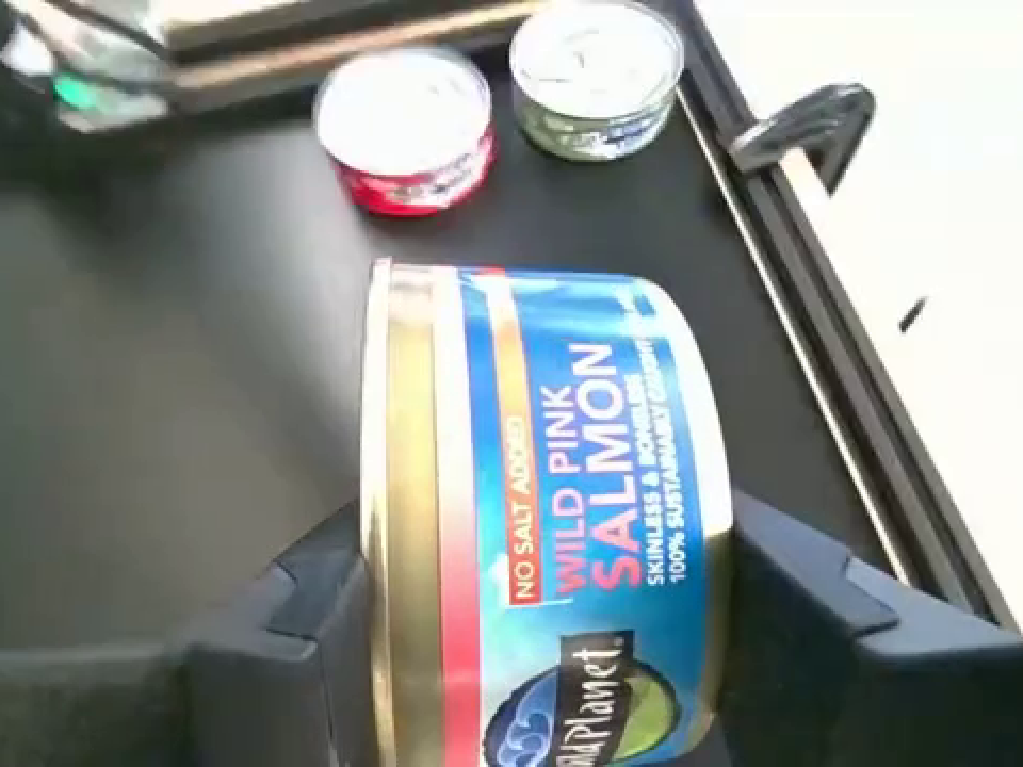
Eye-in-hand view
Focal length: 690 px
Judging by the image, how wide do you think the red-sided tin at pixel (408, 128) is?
The red-sided tin at pixel (408, 128): about 8.5 centimeters.
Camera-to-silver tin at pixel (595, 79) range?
34.5 centimeters.
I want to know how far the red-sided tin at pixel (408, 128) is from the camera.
It's roughly 33.6 centimeters from the lens.
